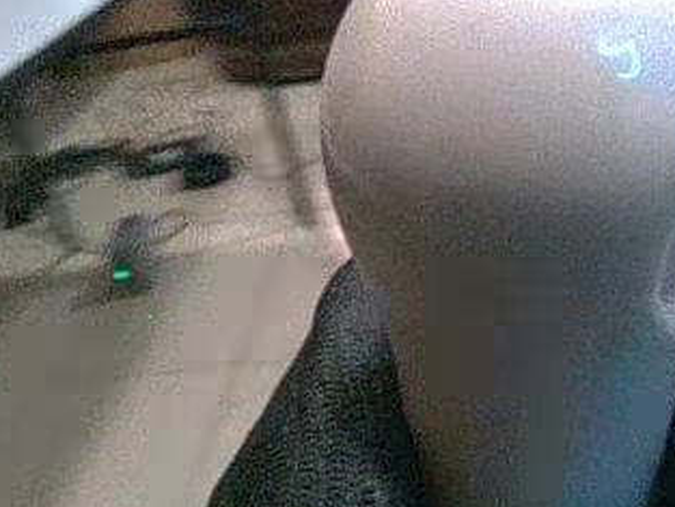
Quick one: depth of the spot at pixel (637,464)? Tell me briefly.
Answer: 6.2 centimetres from the camera.
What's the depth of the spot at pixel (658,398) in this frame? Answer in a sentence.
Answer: The spot at pixel (658,398) sits about 5.9 centimetres away.
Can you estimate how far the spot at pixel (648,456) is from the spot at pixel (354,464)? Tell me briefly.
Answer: Around 2.1 centimetres.
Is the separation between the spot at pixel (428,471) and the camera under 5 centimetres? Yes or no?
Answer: No
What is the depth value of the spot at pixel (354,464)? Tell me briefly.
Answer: Approximately 6.2 centimetres.
